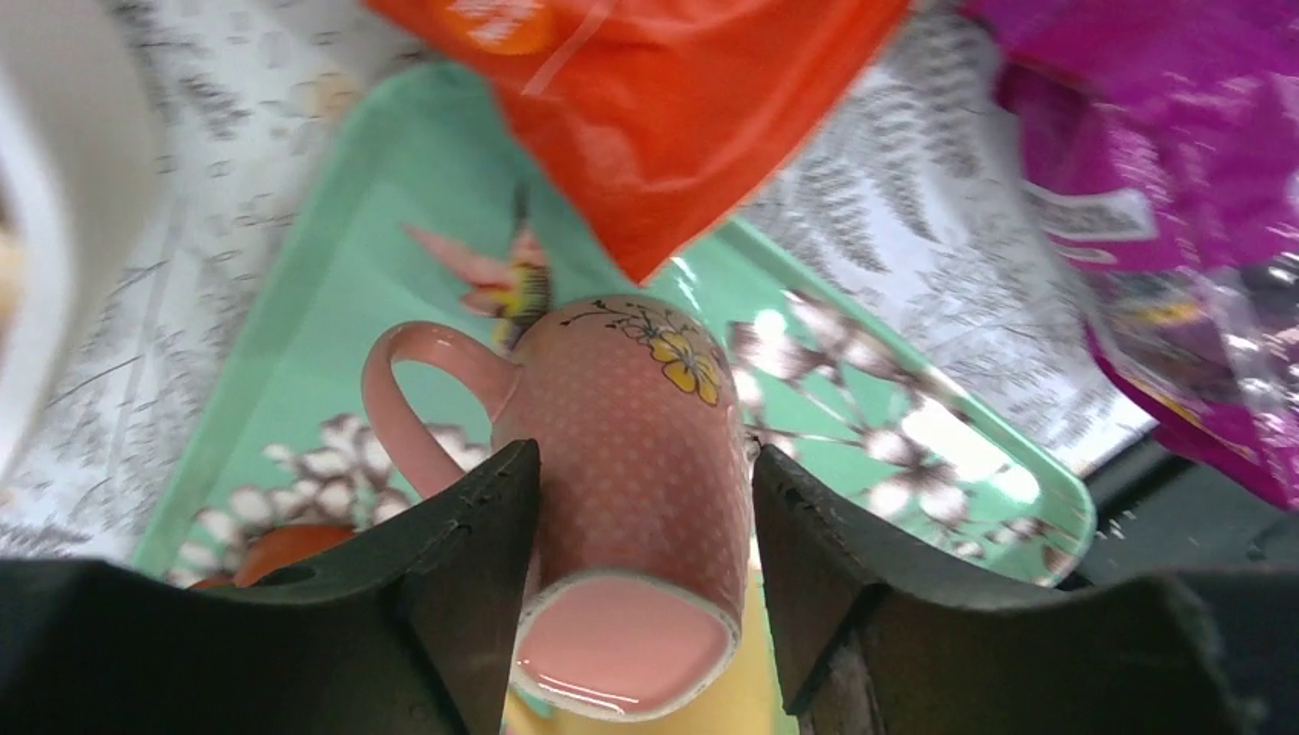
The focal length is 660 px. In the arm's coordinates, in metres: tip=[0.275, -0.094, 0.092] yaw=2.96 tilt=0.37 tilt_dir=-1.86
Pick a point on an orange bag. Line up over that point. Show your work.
Orange bag: at (665, 95)
Where the gripper would land: (642, 457)
Gap right in the image ≈ 0.007 m
Gap up in the image ≈ 0.070 m
Image right, in the arm's axes = (cos(yaw), sin(yaw)) = (cos(2.96), sin(2.96)) = (-0.984, 0.181)
Image up, in the arm's axes = (-sin(yaw), cos(yaw)) = (-0.181, -0.984)
Move = gap right · image right + gap up · image up = 0.007 · (-0.984, 0.181) + 0.070 · (-0.181, -0.984) = (-0.020, -0.068) m
New position = tip + move = (0.275, -0.094) + (-0.020, -0.068) = (0.255, -0.162) m
Distance to move = √((-0.020)² + (-0.068)²) = 0.071 m
Lined up before moving (within 0.02 m)? 0.071 ≥ 0.02, so no
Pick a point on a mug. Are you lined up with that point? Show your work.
Mug: at (610, 386)
Where the gripper would land: (642, 457)
Gap right in the image ≈ -0.006 m
Gap up in the image ≈ 0.013 m
Image right, in the arm's axes = (cos(yaw), sin(yaw)) = (cos(2.96), sin(2.96)) = (-0.984, 0.181)
Image up, in the arm's axes = (-sin(yaw), cos(yaw)) = (-0.181, -0.984)
Move = gap right · image right + gap up · image up = -0.006 · (-0.984, 0.181) + 0.013 · (-0.181, -0.984) = (0.004, -0.014) m
New position = tip + move = (0.275, -0.094) + (0.004, -0.014) = (0.279, -0.108) m
Distance to move = √(0.004² + (-0.014)²) = 0.015 m
Lined up (within 0.02 m)? 0.015 < 0.02, so yes
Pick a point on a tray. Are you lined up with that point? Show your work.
Tray: at (850, 401)
Where the gripper would land: (642, 457)
Gap right in the image ≈ 0.078 m
Gap up in the image ≈ -0.036 m (as if seen from straight overhead; perspective puts the point's pixel above the landing spot)
Image right, in the arm's axes = (cos(yaw), sin(yaw)) = (cos(2.96), sin(2.96)) = (-0.984, 0.181)
Image up, in the arm's axes = (-sin(yaw), cos(yaw)) = (-0.181, -0.984)
Move = gap right · image right + gap up · image up = 0.078 · (-0.984, 0.181) + (-0.036) · (-0.181, -0.984) = (-0.070, 0.050) m
New position = tip + move = (0.275, -0.094) + (-0.070, 0.050) = (0.205, -0.044) m
Distance to move = √((-0.070)² + 0.050²) = 0.086 m
Lined up (within 0.02 m)? 0.086 ≥ 0.02, so no
